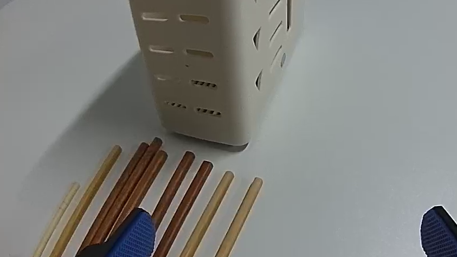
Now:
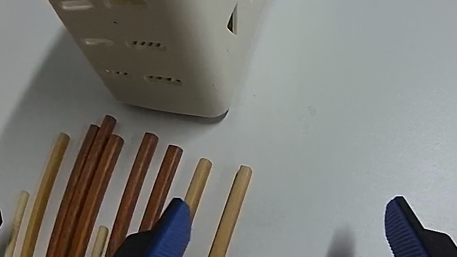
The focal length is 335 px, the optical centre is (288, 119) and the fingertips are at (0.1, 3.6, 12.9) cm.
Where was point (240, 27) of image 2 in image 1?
[262, 87]
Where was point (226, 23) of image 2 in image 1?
[255, 81]
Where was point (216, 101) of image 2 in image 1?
[242, 134]
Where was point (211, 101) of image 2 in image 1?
[238, 133]
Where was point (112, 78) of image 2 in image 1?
[166, 109]
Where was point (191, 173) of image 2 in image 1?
[217, 182]
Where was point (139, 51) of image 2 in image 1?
[197, 89]
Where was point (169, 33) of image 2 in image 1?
[223, 78]
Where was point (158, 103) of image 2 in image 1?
[197, 132]
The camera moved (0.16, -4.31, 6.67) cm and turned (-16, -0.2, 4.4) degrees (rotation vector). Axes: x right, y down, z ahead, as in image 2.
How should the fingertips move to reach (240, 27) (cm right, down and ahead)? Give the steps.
In image 1: (262, 87)
Lens distortion: small
Corrected for the turn = (262, 87) rotated by (16, 0.2, -4.4) degrees = (255, -10)
Disparity in y = -10 − 27 = -37 px
Pixels from centre = -10 − 119 = -129 px
Depth = (focal length × move down − pixels from centre × move ahead) / disparity = (335 × (-4.31) − (-129) × 6.67) / (-37) = (-1443.85 − (-860.43)) / (-37) = -583.42 / (-37) = 15.8 cm
Right of the camera ≈ -2.3 cm
Down from the camera ≈ -4.5 cm
From the fingertips = (right, down, depth) − fingertips = (-2.3, -4.5, 15.8) − (0.1, 3.6, 12.9) = (-2.4, -8.1, 2.9) cm
If I closed now, would that point be between the fingertips? no
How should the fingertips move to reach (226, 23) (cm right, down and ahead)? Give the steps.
In image 1: (255, 81)
Lens distortion: too large to triangulate
Depth by eye ≈ 14.3 cm
Right of the camera ≈ -2.7 cm
Down from the camera ≈ -4.3 cm
From the fingertips = (right, down, depth) − fingertips = (-2.7, -4.3, 14.3) − (0.1, 3.6, 12.9) = (-2.8, -7.9, 1.4) cm
If I closed now, would that point be between the fingertips? no
